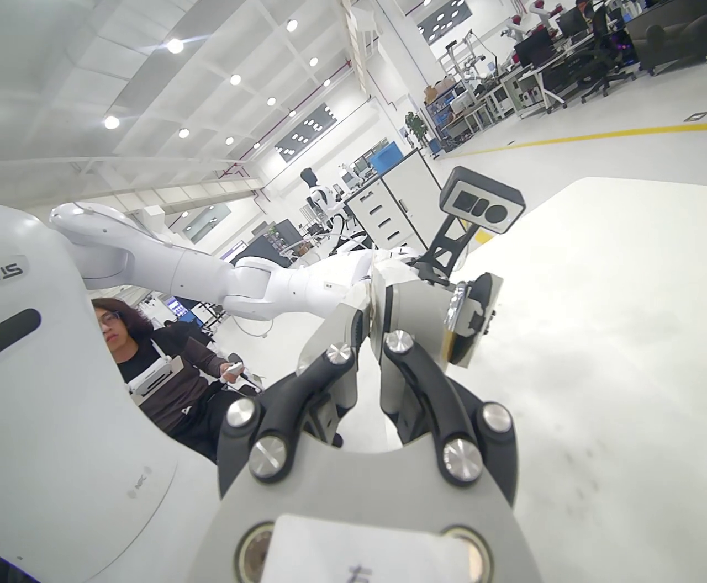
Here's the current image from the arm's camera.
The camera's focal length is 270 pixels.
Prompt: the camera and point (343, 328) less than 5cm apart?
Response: No.

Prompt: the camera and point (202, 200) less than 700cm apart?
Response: Yes.

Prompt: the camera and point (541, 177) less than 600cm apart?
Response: Yes.

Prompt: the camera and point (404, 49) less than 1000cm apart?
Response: Yes.

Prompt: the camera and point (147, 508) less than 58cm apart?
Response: Yes.

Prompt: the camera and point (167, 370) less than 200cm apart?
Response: Yes.

